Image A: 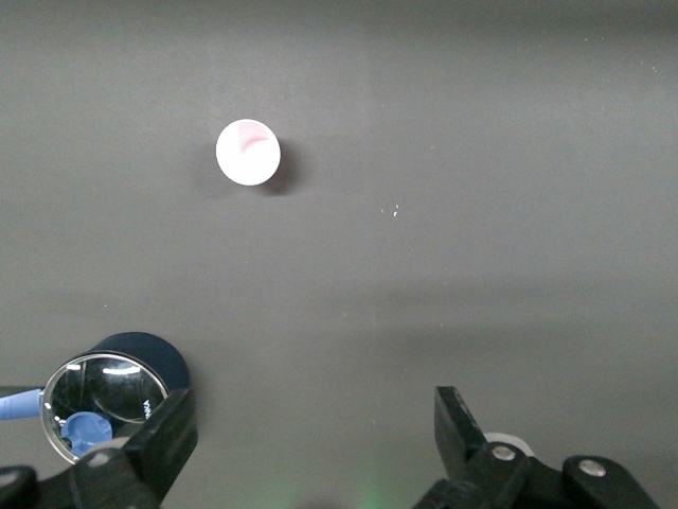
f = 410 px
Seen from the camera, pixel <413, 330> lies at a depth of 62 cm.
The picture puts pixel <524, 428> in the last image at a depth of 66 cm.
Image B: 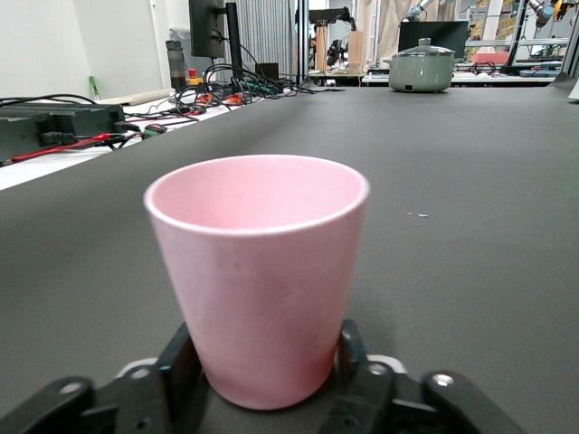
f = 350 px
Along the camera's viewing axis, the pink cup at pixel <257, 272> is 9 cm out.
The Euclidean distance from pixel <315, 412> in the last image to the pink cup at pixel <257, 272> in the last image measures 7 cm.
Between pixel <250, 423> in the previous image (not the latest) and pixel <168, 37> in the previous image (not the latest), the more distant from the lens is pixel <250, 423> in the previous image (not the latest).
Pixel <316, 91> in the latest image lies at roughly 145 cm from the camera.
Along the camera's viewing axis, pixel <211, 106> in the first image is 56 cm out.
